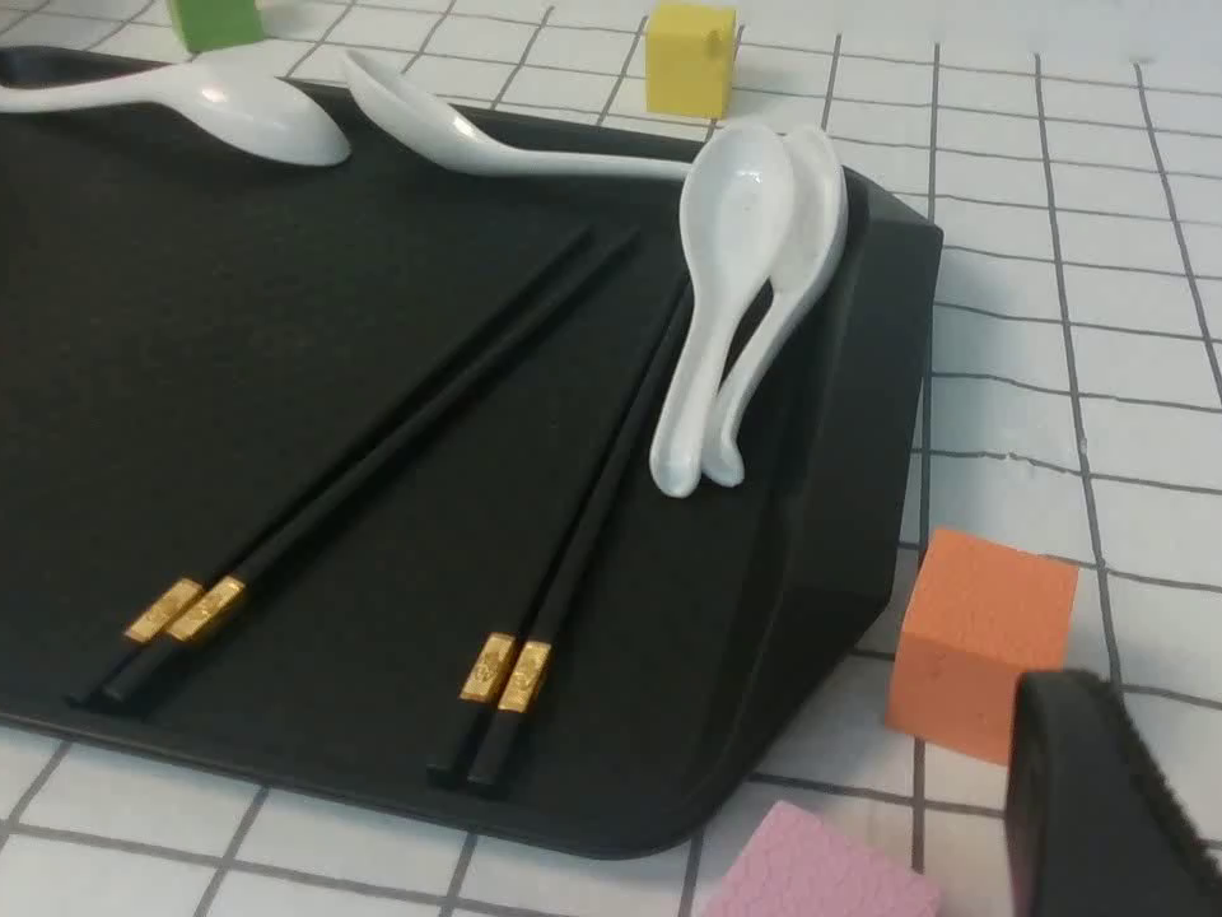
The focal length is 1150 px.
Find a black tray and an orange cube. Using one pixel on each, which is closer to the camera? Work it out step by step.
Black tray: pixel (77, 319), depth: about 36.2 cm
Orange cube: pixel (982, 636), depth: about 24.1 cm
Depths: 24.1 < 36.2
Closer to the camera: orange cube
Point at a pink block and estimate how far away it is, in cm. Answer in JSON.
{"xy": [824, 871], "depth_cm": 20.6}
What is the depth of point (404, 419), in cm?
33.5
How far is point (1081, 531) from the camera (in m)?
0.314
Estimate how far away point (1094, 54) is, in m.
0.546
